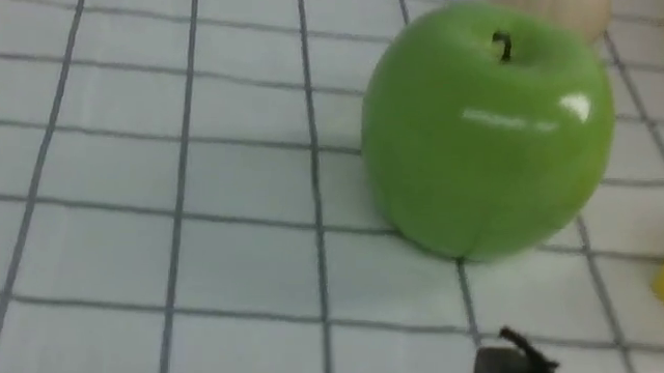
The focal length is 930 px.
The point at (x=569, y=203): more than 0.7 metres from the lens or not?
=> No
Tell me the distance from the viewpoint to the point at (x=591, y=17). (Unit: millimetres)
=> 422 millimetres
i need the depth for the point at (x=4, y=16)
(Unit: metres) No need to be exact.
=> 0.38 metres
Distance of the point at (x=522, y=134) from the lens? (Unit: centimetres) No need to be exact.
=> 28 centimetres
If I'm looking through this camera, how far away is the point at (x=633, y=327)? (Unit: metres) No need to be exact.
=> 0.32 metres
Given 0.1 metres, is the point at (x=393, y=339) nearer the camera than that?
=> No
